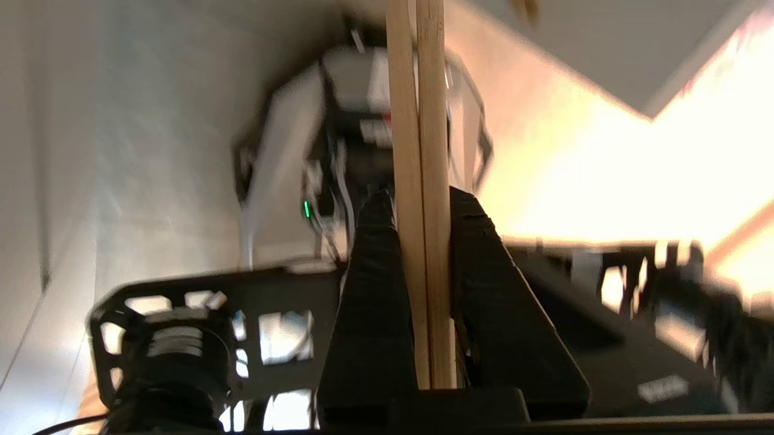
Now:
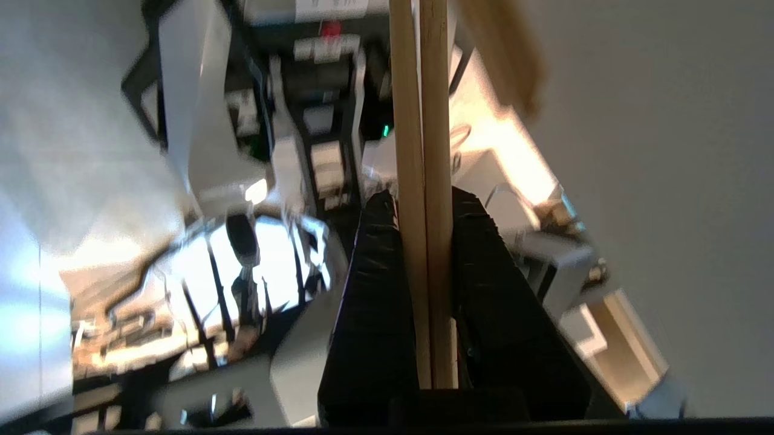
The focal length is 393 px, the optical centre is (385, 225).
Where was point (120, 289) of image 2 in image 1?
hidden
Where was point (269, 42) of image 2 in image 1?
[345, 121]
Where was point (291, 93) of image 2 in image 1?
[350, 170]
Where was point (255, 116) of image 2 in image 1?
[320, 185]
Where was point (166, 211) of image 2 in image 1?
hidden
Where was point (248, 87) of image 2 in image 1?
[316, 160]
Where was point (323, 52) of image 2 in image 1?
[382, 135]
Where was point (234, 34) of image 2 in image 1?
[323, 111]
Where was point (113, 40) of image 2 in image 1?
[223, 131]
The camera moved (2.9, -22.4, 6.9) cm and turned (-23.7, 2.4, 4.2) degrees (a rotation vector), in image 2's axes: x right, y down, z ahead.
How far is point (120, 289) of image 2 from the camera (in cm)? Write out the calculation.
Match in image 1: hidden, so can't triangulate
Estimated depth ≈ 159.2 cm
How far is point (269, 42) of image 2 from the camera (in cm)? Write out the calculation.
Match in image 1: (345, 121)
Lens distortion: small
Corrected for the turn = (345, 121) rotated by (23.7, -2.4, -4.2) degrees = (300, -84)
Shift in y = -84 - 42 = -126 px
Pixels from centre = -84 - 225 = -309 px
Depth = (focal length * move down - pixels from centre * move ahead) / shift = (393 * (-22.4) - (-309) * 6.9) / (-126) = (-8803.2 - (-2132.1)) / (-126) = -6671.1 / (-126) = 52.9 cm
